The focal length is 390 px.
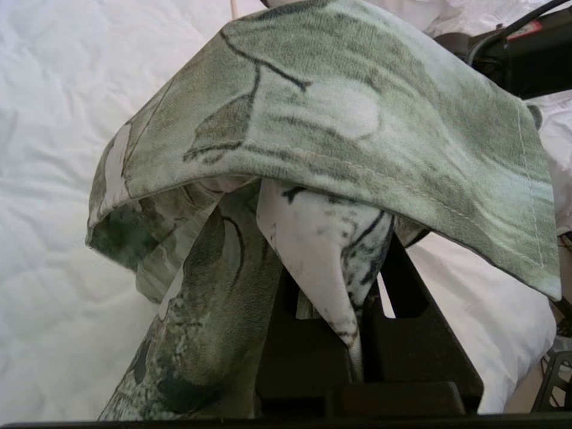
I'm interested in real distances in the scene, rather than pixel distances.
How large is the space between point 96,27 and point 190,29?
0.468ft

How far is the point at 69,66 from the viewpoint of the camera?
54.1 centimetres

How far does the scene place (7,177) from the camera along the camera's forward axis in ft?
1.40

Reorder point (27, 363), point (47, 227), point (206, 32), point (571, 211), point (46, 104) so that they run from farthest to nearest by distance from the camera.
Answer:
point (571, 211) → point (206, 32) → point (46, 104) → point (47, 227) → point (27, 363)

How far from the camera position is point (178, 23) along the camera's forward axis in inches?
25.86

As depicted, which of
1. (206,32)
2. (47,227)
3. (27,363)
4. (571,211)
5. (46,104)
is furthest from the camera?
(571,211)

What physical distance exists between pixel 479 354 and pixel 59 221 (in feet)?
1.73

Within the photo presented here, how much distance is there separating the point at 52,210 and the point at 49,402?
19.4 cm

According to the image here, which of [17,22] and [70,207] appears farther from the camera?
[17,22]

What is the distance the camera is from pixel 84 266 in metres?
0.40

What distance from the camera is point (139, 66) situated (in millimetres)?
578

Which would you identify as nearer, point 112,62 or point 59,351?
point 59,351

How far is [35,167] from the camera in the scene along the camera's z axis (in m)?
0.45

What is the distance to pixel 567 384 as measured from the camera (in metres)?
0.49

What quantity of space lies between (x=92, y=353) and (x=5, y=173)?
224 millimetres

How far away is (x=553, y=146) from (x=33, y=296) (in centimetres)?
105.6

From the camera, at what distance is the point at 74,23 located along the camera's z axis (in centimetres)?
58.6

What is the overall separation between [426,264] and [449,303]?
5.9 cm

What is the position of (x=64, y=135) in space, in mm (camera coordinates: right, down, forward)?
(-271, -96, 482)

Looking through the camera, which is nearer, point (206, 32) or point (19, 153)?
point (19, 153)

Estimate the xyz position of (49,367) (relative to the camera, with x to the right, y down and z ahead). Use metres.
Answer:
(-0.207, 0.134, 0.342)

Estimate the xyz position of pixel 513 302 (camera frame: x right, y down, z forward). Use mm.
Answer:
(326, 126, 537)

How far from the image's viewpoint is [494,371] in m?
0.49
